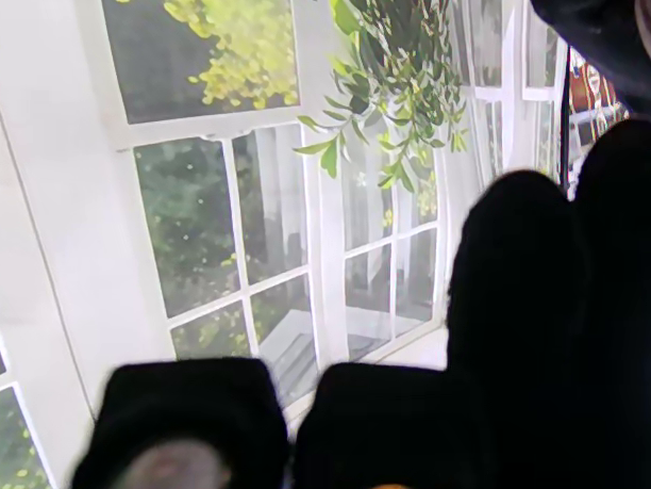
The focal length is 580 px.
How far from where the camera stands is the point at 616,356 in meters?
0.085

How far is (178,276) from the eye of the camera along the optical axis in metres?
0.588

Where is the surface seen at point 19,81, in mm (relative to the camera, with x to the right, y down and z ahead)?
(-207, -112, 468)

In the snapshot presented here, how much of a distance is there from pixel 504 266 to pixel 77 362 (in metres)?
0.511

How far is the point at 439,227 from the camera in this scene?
37.18 inches

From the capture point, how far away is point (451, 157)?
3.057 ft

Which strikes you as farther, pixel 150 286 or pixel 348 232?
pixel 348 232

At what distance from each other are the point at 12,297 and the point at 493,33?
85.1 centimetres

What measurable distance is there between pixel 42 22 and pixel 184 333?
0.935 feet

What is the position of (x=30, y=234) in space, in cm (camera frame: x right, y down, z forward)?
(-21.5, -0.5, 49.2)

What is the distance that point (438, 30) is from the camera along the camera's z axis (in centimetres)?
85.4

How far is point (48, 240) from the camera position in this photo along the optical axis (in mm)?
500

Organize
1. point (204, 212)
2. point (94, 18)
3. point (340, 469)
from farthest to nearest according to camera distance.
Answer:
point (204, 212) > point (94, 18) > point (340, 469)

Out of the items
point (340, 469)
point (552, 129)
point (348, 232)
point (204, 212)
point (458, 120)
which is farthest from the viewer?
point (552, 129)

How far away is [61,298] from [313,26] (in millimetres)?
368

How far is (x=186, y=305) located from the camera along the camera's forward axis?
60.3cm

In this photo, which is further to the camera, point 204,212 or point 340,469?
point 204,212

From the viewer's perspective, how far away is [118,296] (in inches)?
21.66

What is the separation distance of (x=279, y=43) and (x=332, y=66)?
8.5cm

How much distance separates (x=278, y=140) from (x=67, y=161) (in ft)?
0.693

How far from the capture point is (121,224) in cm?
53.9

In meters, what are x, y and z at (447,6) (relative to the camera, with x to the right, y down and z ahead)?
(0.186, -0.355, 0.880)

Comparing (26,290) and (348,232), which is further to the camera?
(348,232)
